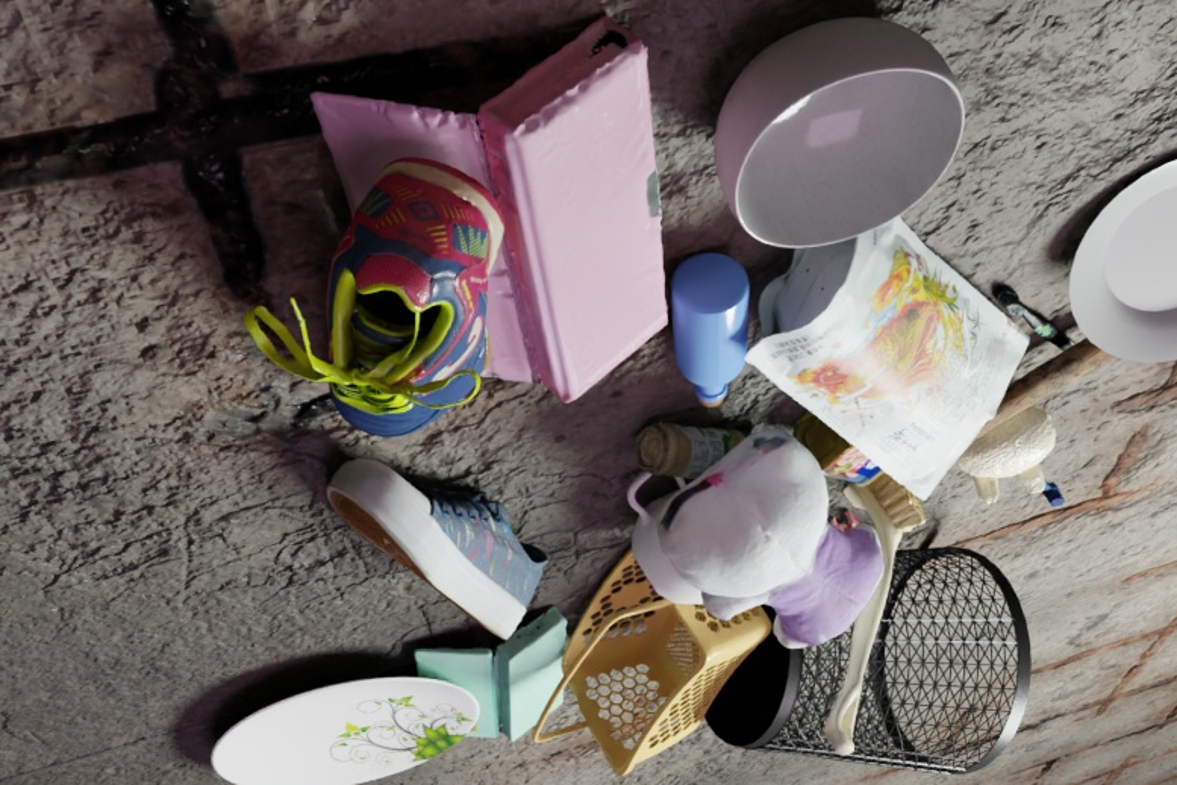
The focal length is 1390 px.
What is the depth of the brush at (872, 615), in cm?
111.8
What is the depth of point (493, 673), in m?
1.228
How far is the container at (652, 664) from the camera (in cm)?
117.9
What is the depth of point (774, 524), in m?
0.982
